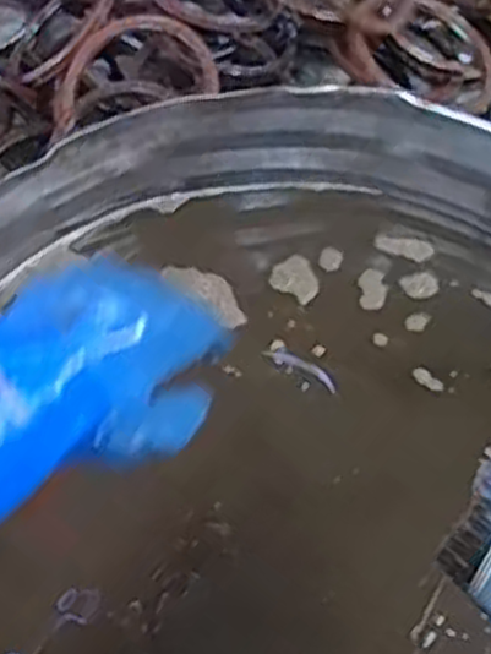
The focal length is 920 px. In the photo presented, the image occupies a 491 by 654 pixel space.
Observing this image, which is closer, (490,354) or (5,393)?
(5,393)

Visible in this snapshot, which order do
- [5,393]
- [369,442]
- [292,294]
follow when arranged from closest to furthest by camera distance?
[5,393] → [369,442] → [292,294]

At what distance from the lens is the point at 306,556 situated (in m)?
0.59

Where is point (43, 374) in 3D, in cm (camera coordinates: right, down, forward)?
(-9.2, 2.2, 41.5)

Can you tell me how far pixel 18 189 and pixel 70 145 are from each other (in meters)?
0.05

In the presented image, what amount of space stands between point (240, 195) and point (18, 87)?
1.596ft

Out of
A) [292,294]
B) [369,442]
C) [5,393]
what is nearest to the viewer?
[5,393]

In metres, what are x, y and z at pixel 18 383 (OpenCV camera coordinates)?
(-0.101, 0.025, 0.404)

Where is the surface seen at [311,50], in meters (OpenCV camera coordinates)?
(0.073, -0.310, 1.119)

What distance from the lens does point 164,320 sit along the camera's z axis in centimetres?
46.4

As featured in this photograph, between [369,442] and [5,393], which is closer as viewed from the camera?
[5,393]

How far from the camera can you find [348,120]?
2.291ft

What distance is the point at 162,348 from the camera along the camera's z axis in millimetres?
460

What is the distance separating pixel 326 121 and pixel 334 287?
118 millimetres

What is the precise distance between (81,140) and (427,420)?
1.007ft

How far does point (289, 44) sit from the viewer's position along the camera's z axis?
112.1 centimetres

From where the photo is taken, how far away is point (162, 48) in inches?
42.22

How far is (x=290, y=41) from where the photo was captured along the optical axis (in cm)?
112.3

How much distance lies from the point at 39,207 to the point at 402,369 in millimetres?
282

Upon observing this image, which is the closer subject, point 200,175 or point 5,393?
point 5,393

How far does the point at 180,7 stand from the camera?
3.727 feet

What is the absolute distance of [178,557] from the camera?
0.60 m

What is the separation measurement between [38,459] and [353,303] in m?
0.34
